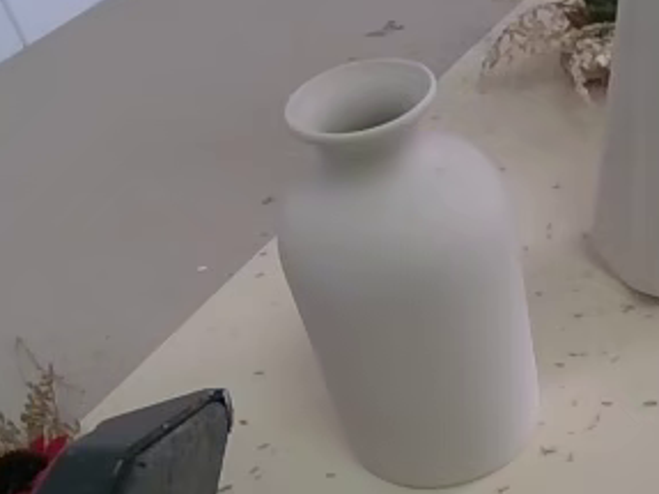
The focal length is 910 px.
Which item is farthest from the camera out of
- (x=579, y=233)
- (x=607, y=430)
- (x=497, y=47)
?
(x=497, y=47)

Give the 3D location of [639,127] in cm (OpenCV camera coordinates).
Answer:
(11.4, -4.4, 32.8)

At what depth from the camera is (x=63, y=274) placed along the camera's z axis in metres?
0.498

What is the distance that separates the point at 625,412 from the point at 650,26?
0.138 m

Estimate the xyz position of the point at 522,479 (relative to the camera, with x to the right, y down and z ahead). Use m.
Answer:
(0.069, 0.083, 0.314)

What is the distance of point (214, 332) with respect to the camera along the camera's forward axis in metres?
0.425

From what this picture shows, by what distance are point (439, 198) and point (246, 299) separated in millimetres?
195

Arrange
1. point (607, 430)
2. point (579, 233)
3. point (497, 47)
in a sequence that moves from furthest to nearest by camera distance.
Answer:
point (497, 47)
point (579, 233)
point (607, 430)

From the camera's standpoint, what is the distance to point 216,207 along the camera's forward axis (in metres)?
0.513

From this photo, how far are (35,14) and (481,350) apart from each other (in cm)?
60.5

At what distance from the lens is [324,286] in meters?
0.275

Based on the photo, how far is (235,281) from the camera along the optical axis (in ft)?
1.488

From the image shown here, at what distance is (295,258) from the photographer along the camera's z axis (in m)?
0.282

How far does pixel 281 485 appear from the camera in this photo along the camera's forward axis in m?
0.341

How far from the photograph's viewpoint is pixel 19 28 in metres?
0.768

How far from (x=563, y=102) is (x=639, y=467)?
10.41 inches

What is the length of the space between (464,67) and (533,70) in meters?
0.045

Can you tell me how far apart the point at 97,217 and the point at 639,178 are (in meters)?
0.317

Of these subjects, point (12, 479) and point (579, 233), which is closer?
point (12, 479)

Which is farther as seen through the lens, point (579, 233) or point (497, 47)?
point (497, 47)

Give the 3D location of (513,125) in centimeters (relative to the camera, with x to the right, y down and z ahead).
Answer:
(10.3, -6.7, 50.6)

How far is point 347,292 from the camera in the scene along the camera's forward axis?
0.270 m
